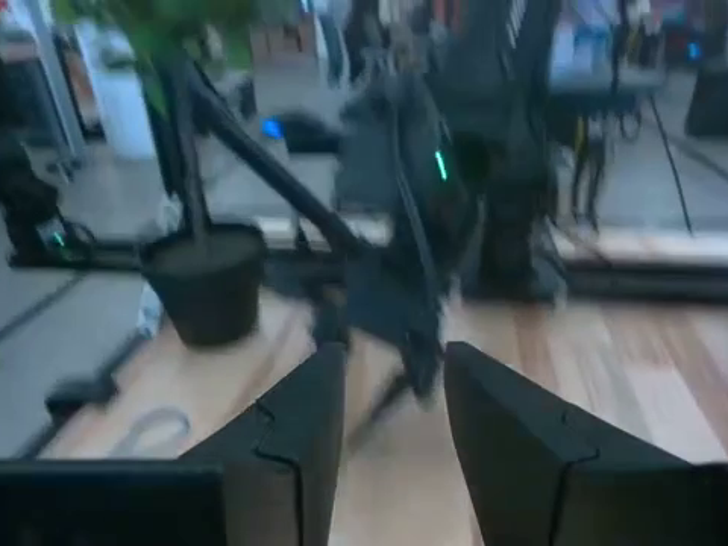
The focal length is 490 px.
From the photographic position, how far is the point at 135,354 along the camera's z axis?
47.1 centimetres

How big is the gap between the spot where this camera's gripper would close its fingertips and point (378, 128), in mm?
205

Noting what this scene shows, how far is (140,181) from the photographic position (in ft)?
11.335

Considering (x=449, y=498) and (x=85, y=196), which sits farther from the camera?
(x=85, y=196)

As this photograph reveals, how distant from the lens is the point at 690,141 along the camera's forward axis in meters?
3.864

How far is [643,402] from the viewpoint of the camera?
395 mm

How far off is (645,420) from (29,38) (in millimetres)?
4675

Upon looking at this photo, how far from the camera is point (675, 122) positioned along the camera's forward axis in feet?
13.404

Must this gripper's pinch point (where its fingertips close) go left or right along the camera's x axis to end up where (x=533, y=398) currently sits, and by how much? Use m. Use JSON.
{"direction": "right", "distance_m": 0.019}

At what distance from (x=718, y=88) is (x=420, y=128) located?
4.469 meters

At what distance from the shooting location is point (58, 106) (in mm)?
3823

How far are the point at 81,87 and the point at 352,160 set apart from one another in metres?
4.489

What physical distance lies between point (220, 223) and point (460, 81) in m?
0.270

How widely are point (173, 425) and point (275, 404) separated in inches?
14.08

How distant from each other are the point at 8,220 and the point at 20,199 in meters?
0.048

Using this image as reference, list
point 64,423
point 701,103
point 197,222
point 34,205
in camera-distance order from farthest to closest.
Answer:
point 701,103 > point 34,205 > point 197,222 > point 64,423

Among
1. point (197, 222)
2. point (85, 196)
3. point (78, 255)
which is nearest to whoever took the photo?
point (197, 222)

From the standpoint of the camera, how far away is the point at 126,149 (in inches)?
153.42

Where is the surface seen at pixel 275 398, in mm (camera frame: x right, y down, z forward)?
(-14, 19, 76)

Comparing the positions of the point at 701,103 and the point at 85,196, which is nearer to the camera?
the point at 85,196

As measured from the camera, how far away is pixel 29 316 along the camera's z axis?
54.3cm

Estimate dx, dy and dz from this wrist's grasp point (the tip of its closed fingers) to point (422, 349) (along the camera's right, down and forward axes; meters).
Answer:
(0.027, 0.026, 0.182)

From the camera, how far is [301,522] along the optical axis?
60 millimetres

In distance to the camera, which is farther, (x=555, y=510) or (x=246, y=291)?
(x=246, y=291)

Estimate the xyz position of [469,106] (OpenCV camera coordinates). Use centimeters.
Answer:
(7.3, -11.6, 34.7)

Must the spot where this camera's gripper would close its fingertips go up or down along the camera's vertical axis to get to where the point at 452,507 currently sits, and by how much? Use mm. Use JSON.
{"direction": "down", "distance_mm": 133}

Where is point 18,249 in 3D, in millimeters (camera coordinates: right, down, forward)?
(-451, -31, 626)
